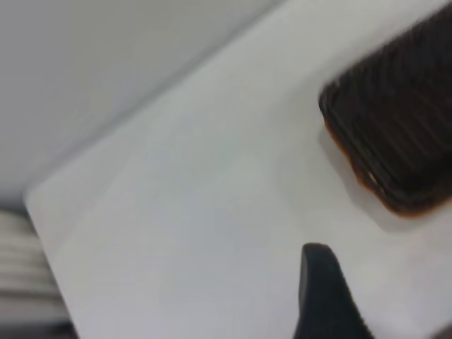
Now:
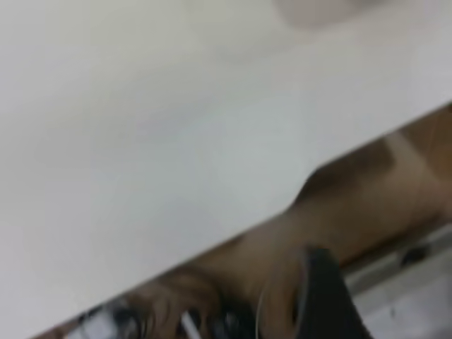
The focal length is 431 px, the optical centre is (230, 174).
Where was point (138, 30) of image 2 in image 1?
[279, 258]
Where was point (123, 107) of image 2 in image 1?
[279, 318]
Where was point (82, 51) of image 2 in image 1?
[244, 279]
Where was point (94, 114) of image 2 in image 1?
[260, 326]
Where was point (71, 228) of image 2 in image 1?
out of view
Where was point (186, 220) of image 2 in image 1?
out of view
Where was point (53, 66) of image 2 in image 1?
[226, 293]
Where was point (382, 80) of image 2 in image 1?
out of view
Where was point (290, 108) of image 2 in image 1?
[405, 303]
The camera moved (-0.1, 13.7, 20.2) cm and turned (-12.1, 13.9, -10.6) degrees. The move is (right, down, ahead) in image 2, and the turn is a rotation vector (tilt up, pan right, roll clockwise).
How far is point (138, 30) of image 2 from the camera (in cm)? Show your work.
Same point in image 1: (279, 258)
Lens distortion: small
Corrected for the turn = (279, 258) rotated by (12.1, -13.9, 10.6) degrees = (166, 164)
Shift in y = 164 - 30 = 134 px
Pixels from centre = 164 - 174 = -10 px
Depth = (focal length * move down - pixels from centre * move ahead) / shift = (431 * 13.7 - (-10) * 20.2) / 134 = (5904.7 - (-202)) / 134 = 6106.7 / 134 = 45.6 cm
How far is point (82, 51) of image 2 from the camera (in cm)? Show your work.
Same point in image 1: (244, 279)
Lens distortion: small
Corrected for the turn = (244, 279) rotated by (12.1, -13.9, 10.6) degrees = (128, 179)
Shift in y = 179 - 51 = 128 px
Pixels from centre = 179 - 174 = 5 px
Depth = (focal length * move down - pixels from centre * move ahead) / shift = (431 * 13.7 - 5 * 20.2) / 128 = (5904.7 - 101) / 128 = 5803.7 / 128 = 45.3 cm
